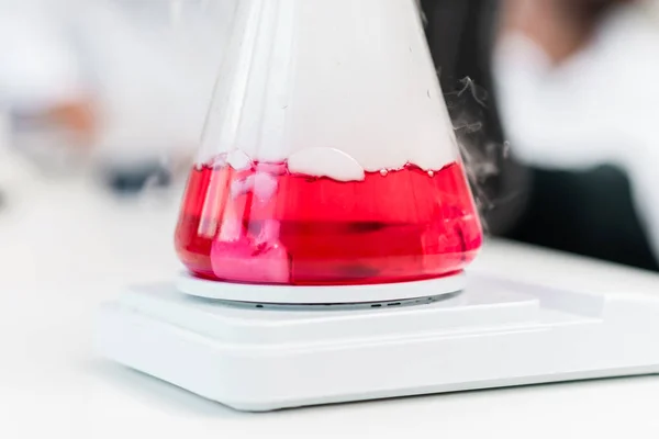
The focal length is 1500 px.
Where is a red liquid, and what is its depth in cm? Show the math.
Position in the image: (327, 225)
Edges: (178, 227), (479, 225)
Apparent size = sqrt((479 - 178)^2 + (227 - 225)^2) = 301 px
Real size: about 10.6 cm
Distance = focal length * real size / apparent size = 1500 * 10.6 / 301 = 52.8 cm
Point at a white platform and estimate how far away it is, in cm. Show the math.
Position in the image: (321, 292)
Edges: (178, 290), (464, 288)
Apparent size = sqrt((464 - 178)^2 + (290 - 288)^2) = 286 px
Real size: about 10.0 cm
Distance = focal length * real size / apparent size = 1500 * 10.0 / 286 = 52.4 cm
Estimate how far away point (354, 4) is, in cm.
53.4
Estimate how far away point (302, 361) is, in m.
0.495
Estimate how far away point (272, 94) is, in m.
0.532
